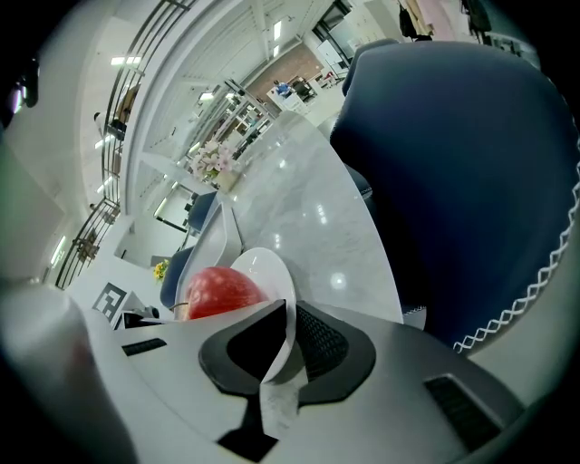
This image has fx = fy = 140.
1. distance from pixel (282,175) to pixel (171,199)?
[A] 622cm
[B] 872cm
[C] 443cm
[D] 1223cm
[A] 622cm
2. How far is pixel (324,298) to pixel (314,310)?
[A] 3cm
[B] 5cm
[A] 3cm
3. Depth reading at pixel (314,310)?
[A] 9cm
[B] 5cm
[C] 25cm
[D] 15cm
[A] 9cm
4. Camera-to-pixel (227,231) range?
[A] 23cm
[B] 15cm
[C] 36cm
[A] 23cm
